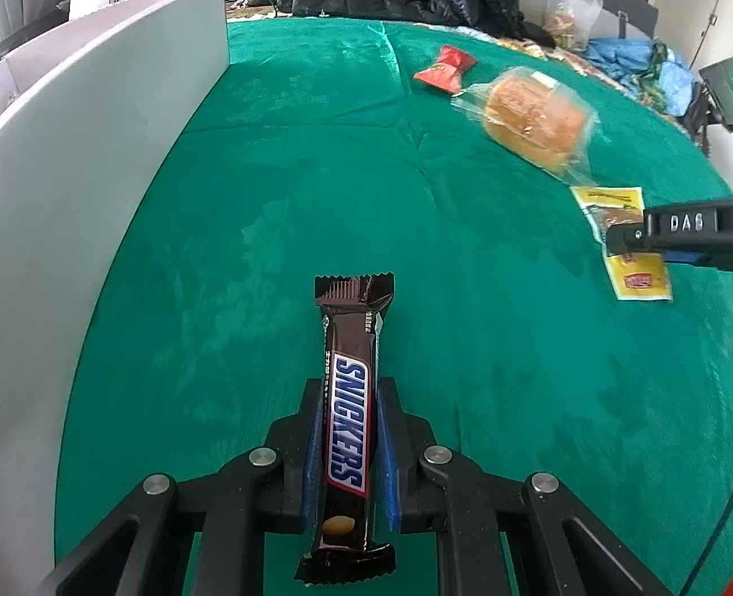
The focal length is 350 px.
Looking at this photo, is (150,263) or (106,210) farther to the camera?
(150,263)

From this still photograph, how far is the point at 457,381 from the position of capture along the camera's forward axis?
0.472 ft

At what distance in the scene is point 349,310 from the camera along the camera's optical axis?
0.425ft

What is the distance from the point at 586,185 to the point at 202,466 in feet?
1.028

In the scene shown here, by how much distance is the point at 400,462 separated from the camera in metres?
0.077

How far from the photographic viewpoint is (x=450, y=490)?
0.217 ft

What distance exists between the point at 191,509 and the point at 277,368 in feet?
0.262

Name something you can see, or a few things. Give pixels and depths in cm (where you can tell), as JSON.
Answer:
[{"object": "green cloth", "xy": [287, 205], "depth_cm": 18.3}, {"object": "red wrapped candy", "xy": [445, 69], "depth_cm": 27.2}, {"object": "grey-white upright board", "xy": [32, 227]}]

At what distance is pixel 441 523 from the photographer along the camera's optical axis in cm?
6.4

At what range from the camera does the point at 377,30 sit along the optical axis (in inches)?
14.67

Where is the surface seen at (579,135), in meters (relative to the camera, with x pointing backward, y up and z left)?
(-0.205, 0.120, -0.160)

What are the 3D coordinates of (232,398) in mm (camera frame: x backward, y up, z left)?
(-129, -40, 53)

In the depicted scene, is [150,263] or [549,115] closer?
[150,263]

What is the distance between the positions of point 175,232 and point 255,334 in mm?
79

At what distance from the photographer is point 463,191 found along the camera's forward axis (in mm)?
207

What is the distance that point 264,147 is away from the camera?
0.685 feet

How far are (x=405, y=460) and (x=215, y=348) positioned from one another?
9.7 cm

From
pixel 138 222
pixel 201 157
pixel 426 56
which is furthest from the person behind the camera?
pixel 426 56
